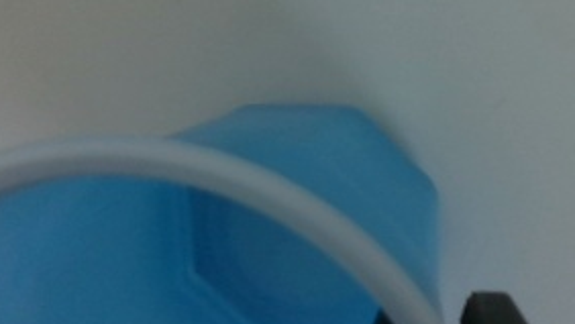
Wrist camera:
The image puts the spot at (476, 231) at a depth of 15cm.
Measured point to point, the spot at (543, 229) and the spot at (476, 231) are 1cm apart.
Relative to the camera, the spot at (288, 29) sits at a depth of 15cm.
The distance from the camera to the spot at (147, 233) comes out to 16cm.
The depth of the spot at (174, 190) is 16cm.
